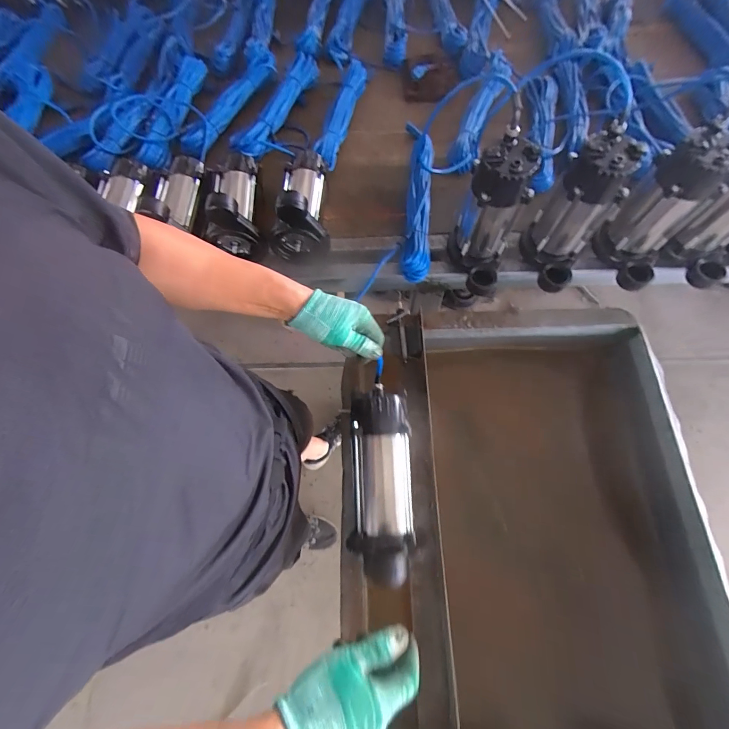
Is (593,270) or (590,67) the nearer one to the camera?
(593,270)

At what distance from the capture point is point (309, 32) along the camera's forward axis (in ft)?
3.159

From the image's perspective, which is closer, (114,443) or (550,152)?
(114,443)

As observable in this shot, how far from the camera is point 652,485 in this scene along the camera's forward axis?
2.114 feet

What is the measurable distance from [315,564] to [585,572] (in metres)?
0.881

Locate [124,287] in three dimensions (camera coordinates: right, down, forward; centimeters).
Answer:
(-16.9, -5.4, 24.4)

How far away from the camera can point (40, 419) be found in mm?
173

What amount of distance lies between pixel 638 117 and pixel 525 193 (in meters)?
0.425

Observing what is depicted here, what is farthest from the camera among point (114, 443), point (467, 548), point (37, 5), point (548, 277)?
point (37, 5)

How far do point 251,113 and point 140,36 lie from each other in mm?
318

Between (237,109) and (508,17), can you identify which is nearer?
(508,17)

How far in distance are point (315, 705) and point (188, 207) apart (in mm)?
895

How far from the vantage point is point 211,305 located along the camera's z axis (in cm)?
45.2

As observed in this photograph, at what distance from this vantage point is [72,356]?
192 millimetres

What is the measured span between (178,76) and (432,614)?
1.409 meters

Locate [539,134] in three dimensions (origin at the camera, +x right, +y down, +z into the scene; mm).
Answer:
(395, -521, 785)

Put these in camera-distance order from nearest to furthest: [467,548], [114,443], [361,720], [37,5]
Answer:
[114,443] < [361,720] < [467,548] < [37,5]

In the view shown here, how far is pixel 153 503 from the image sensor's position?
228 millimetres

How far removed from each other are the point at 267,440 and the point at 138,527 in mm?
197

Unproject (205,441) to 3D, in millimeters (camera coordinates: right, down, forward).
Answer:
(-133, 64, 290)

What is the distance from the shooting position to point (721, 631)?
21.74 inches

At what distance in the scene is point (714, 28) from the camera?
83.7 centimetres

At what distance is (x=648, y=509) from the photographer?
0.647 metres
